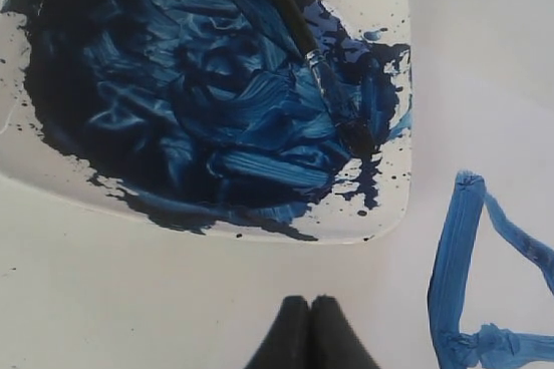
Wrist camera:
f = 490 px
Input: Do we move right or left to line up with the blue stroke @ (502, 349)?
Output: Right.
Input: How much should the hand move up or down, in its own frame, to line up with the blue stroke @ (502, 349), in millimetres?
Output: Down: 106 millimetres.
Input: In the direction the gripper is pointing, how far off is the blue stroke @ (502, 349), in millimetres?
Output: 134 millimetres.
